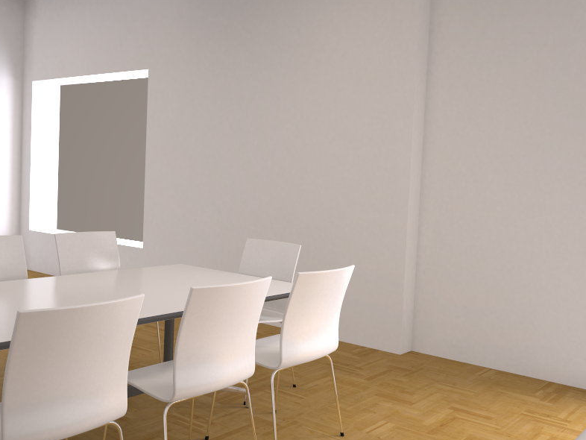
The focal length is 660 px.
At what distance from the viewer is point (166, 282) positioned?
385 centimetres

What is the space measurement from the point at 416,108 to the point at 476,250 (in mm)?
1190

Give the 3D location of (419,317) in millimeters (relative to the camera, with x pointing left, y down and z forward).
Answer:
(-1020, 785, 5339)

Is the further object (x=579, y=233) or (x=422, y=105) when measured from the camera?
(x=422, y=105)

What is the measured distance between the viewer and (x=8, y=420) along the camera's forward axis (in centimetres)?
207

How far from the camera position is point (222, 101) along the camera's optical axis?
21.0 ft

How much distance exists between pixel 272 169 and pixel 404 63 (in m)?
1.57

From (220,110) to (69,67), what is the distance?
8.72 ft

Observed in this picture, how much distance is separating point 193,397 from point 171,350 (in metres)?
1.08

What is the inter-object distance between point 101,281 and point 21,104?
579 centimetres

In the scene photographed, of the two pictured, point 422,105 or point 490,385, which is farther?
point 422,105

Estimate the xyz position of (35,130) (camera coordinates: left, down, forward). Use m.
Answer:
(3.36, -1.16, 8.62)

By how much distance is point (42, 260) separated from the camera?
27.8ft

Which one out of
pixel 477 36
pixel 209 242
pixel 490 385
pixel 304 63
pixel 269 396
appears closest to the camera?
pixel 269 396

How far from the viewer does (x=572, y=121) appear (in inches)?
180

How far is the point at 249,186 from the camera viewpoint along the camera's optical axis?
20.4ft

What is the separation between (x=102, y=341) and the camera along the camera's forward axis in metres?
2.26

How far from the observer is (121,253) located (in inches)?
293

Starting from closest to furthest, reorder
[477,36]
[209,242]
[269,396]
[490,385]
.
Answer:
[269,396] → [490,385] → [477,36] → [209,242]

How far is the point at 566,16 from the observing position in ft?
15.0

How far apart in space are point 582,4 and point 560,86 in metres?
0.56

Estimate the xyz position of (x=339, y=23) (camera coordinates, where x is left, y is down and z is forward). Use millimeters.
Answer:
(-391, -1650, 5539)

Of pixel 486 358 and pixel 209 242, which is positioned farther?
pixel 209 242
